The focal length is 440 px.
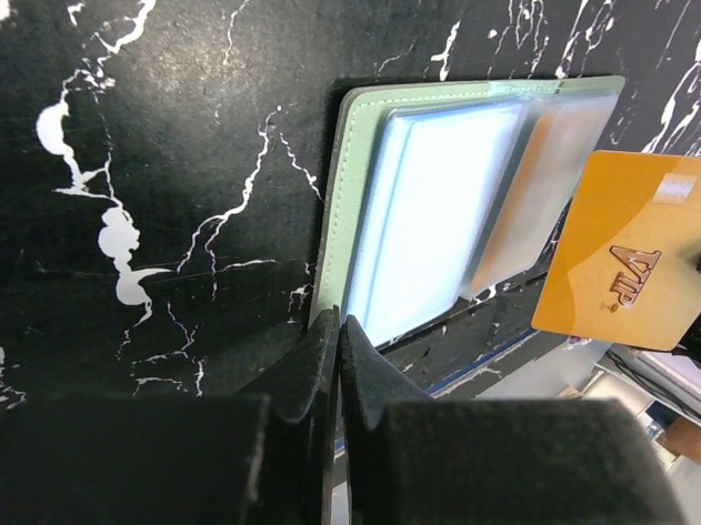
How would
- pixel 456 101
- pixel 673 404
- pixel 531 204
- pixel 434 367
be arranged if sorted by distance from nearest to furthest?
pixel 456 101 → pixel 531 204 → pixel 434 367 → pixel 673 404

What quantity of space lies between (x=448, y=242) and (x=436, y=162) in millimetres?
43

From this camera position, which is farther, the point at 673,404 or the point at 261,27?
the point at 673,404

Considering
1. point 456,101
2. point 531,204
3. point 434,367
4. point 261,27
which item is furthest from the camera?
point 434,367

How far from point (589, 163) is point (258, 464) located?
158mm

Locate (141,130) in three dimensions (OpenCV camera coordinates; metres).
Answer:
(-0.042, -0.027, 0.087)

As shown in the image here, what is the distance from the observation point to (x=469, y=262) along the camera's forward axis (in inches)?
7.72

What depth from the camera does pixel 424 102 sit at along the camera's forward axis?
126 millimetres

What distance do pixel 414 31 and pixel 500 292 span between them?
0.599 feet

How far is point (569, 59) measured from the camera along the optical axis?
0.547 ft

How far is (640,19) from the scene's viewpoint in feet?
0.595

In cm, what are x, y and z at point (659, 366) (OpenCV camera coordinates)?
(49.1, 16.6, 69.0)

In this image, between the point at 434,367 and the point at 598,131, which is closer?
the point at 598,131

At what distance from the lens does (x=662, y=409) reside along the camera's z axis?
0.718m

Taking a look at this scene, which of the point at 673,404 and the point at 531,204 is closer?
the point at 531,204

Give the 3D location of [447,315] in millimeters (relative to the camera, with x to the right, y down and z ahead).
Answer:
(52, 29, 237)

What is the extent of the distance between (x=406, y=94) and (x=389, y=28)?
18 mm

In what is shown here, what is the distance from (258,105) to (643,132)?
0.833 ft

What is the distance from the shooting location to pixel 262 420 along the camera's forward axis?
0.036m

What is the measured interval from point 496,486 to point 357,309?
0.130 metres

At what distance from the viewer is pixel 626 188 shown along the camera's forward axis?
0.489 feet

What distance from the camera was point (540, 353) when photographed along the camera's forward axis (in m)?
0.418

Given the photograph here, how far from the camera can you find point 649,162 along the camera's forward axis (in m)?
0.144
